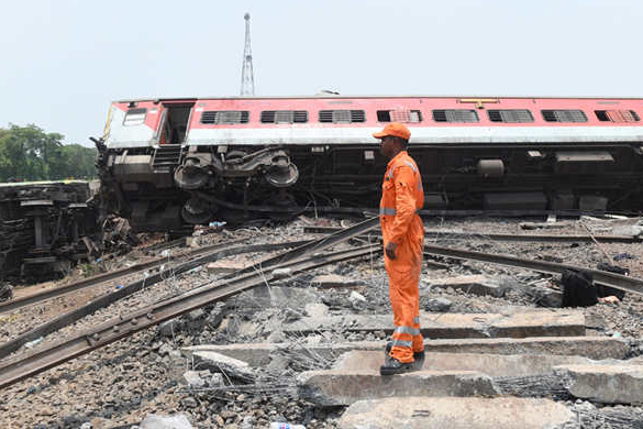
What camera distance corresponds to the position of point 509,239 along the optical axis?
754cm

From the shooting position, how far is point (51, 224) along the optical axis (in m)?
9.70

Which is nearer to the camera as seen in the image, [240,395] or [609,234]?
[240,395]

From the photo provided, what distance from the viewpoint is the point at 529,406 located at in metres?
2.45

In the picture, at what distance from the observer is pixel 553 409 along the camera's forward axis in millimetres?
2382

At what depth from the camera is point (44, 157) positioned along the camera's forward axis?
168 ft

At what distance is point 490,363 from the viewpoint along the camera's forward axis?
301 cm

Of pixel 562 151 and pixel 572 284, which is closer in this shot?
pixel 572 284

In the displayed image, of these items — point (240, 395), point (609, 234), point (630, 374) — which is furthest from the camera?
point (609, 234)

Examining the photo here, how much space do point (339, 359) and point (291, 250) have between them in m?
2.83

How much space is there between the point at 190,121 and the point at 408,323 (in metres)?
8.42

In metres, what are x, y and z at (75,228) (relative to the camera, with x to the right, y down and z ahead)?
(-4.93, 0.26, 10.03)

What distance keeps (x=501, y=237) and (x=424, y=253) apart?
203 cm

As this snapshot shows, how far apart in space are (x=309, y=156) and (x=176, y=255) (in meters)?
3.80

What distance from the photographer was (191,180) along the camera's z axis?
9.51m

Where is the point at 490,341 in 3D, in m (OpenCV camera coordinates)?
(1.23, 0.92, 3.31)

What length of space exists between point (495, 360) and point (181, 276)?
4.11m

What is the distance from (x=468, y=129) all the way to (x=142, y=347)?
8322mm

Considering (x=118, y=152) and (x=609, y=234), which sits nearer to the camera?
(x=609, y=234)

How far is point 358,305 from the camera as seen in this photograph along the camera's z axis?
4492 millimetres

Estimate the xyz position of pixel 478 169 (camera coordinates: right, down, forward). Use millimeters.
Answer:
(3590, -1016, 10294)

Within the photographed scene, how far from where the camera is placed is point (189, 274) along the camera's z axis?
6022 mm

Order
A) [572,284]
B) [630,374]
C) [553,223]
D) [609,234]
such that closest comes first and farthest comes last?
[630,374]
[572,284]
[609,234]
[553,223]
